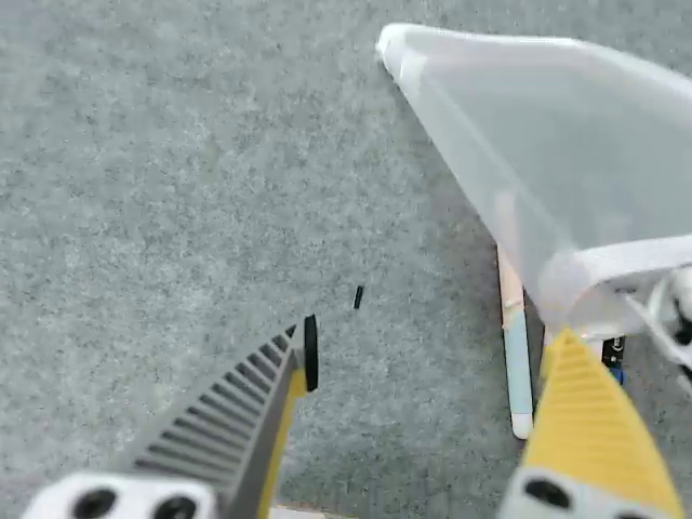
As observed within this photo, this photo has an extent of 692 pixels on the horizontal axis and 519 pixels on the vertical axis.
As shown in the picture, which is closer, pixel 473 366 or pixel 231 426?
pixel 231 426

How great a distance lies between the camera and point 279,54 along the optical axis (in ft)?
0.960

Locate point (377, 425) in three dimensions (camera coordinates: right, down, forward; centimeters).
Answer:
(2.4, 9.6, 27.6)

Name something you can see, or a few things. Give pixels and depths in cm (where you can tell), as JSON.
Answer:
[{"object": "pouch", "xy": [540, 142]}, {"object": "pens", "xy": [518, 361], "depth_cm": 28.1}]

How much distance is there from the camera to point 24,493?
0.255 m

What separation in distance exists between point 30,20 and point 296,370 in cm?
28.2

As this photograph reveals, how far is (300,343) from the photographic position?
0.387 feet

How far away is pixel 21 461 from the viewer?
0.841 feet

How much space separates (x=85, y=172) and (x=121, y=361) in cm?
10.6

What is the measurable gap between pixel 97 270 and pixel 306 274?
0.374ft

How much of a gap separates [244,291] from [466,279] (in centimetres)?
12.9

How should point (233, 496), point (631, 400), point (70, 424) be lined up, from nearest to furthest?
1. point (233, 496)
2. point (70, 424)
3. point (631, 400)

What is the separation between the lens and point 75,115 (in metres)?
0.278

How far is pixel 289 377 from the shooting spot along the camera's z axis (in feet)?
0.364

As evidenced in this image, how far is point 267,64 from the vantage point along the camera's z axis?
29.1cm

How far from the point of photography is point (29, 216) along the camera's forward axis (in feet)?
0.885

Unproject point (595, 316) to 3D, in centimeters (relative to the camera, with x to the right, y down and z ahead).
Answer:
(7.4, 1.8, 14.1)

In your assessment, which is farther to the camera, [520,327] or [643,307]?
[520,327]
